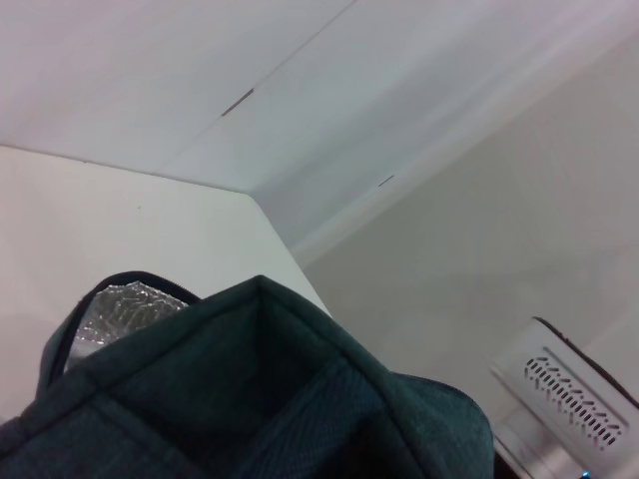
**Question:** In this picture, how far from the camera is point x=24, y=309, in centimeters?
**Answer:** 40 centimeters

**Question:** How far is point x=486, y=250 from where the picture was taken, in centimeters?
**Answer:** 146 centimeters

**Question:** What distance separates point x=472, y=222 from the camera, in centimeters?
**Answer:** 146 centimeters

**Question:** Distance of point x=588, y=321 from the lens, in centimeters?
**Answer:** 145 centimeters

